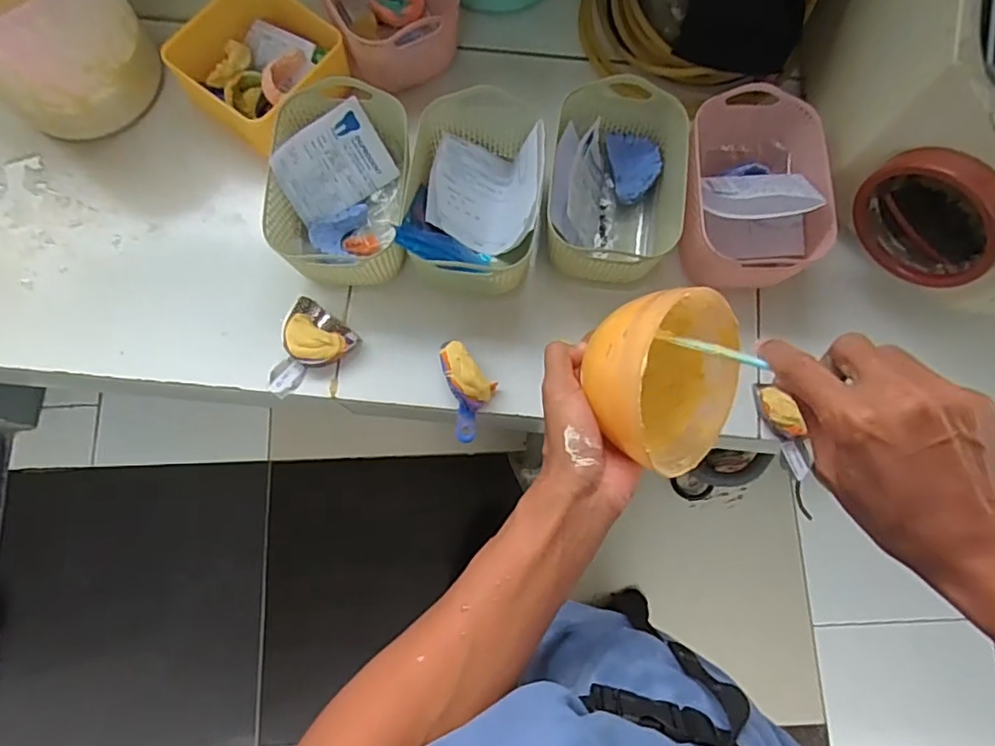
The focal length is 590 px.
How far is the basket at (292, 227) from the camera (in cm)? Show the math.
Edges: (335, 76), (335, 285)
Real size ~ 19.6 cm
Size in the image = 285 - 76 = 209 px
Depth = focal length * real size / size in the image = 590 * 19.6 / 209 = 55.3 cm
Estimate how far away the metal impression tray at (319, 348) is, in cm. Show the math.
Edges: (332, 315), (272, 393)
Real size ~ 9.2 cm
Size in the image = sqrt((332 - 272)**2 + (393 - 315)**2) = 98 px
Depth = focal length * real size / size in the image = 590 * 9.2 / 98 = 55.4 cm
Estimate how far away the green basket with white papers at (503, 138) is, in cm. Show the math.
Edges: (485, 86), (464, 292)
Real size ~ 19.2 cm
Size in the image = sqrt((485 - 464)**2 + (292 - 86)**2) = 207 px
Depth = focal length * real size / size in the image = 590 * 19.2 / 207 = 54.7 cm
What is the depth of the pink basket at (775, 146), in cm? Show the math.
Edges: (758, 82), (758, 288)
Real size ~ 19.4 cm
Size in the image = 288 - 82 = 206 px
Depth = focal length * real size / size in the image = 590 * 19.4 / 206 = 55.6 cm
